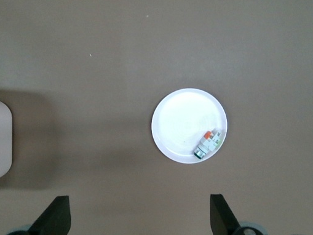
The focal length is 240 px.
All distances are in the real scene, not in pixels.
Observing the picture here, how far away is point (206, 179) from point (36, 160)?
441 mm

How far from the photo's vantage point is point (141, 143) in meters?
0.605

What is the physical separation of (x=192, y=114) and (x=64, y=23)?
0.386 metres

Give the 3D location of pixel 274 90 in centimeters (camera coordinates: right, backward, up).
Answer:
(29.3, -58.7, 6.6)

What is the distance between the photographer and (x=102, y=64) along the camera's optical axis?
58.4 centimetres

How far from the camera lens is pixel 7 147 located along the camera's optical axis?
0.576m

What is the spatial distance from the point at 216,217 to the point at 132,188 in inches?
20.03

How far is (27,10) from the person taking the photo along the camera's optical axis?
0.572 meters

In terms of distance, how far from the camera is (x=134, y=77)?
1.926ft

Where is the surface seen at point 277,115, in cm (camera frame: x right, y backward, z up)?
(30.3, -59.3, 0.5)

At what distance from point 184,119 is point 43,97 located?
1.179ft

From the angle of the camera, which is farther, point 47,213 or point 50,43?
point 50,43

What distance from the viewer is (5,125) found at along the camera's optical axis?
1.833 ft

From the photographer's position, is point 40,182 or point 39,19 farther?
point 40,182

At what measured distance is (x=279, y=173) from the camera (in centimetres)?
60.9

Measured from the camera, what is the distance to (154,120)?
58.5 centimetres

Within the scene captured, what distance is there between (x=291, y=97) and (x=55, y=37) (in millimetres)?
603

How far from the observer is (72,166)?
613 mm

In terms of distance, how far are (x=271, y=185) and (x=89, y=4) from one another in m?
0.646

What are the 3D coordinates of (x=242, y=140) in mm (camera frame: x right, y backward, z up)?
(217, -601, -57)

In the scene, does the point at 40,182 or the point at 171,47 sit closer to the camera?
the point at 171,47
